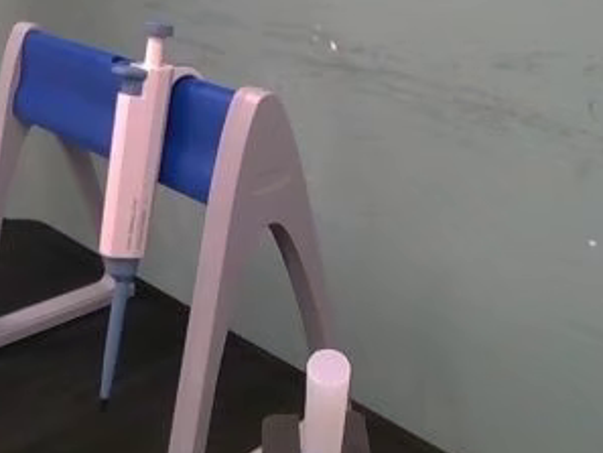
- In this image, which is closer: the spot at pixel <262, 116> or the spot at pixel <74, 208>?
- The spot at pixel <262, 116>, I think.
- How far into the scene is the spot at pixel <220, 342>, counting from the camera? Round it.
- 48 cm from the camera.
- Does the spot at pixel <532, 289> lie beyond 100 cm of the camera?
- Nope.
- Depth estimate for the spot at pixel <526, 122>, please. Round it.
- The spot at pixel <526, 122> sits about 75 cm away.
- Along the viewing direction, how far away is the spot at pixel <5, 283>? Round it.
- Approximately 79 cm.
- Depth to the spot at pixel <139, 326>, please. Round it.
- I'd estimate 72 cm.
